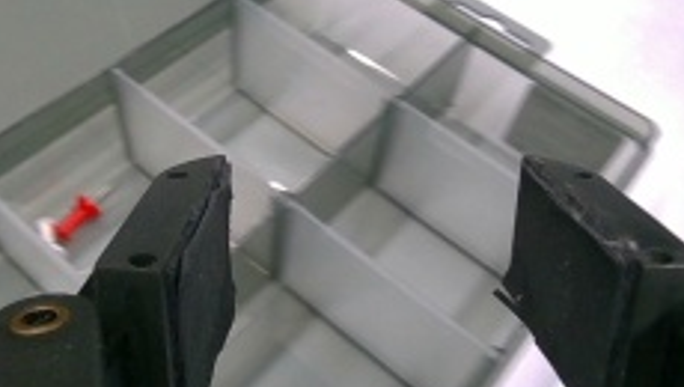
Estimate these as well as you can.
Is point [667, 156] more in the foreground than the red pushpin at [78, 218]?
no
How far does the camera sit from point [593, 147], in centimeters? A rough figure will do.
21 cm, roughly.
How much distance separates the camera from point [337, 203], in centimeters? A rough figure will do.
The camera is 20 cm from point [337, 203].
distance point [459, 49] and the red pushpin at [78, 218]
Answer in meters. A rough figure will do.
I get 0.13 m.
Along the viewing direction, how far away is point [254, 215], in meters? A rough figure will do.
The depth is 0.18 m.
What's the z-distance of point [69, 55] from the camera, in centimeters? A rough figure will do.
I'd say 23 cm.
